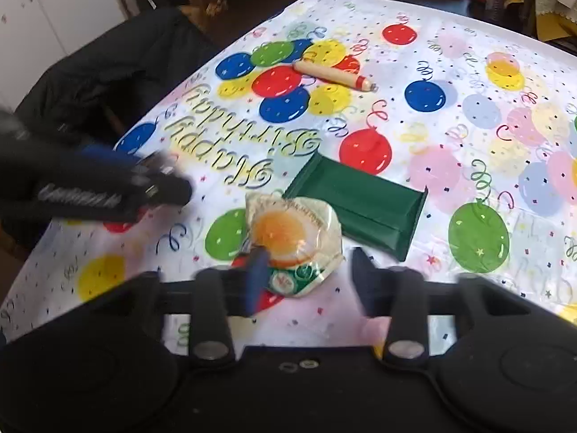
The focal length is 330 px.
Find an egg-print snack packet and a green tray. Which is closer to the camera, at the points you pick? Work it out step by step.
Egg-print snack packet: at (293, 235), depth ≈ 15.5 cm
Green tray: at (362, 204), depth ≈ 21.2 cm
Comparison: 15.5 < 21.2
Answer: egg-print snack packet
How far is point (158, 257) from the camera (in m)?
0.210
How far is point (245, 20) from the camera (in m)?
1.908
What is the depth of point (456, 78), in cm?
29.3
